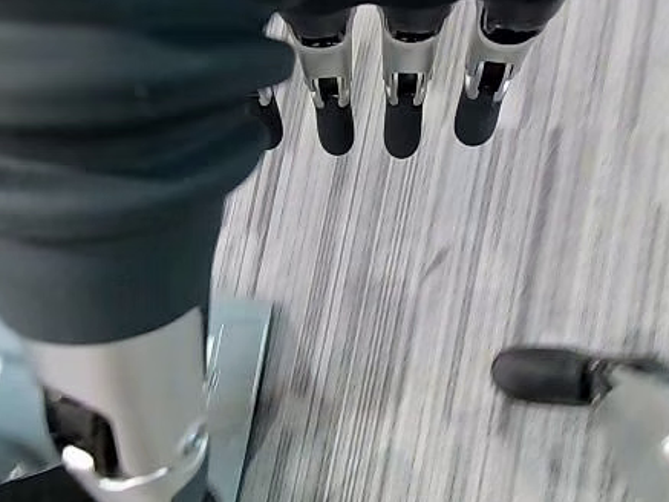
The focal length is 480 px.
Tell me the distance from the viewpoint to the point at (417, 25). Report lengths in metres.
0.132 m, roughly.
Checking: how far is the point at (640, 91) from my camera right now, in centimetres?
Approximately 55.5 cm.
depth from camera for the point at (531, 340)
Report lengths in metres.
I'd say 0.562 m.
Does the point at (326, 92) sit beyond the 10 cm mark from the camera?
yes
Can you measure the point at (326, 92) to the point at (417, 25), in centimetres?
Around 3.8 cm.
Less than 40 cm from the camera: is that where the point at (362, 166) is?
no
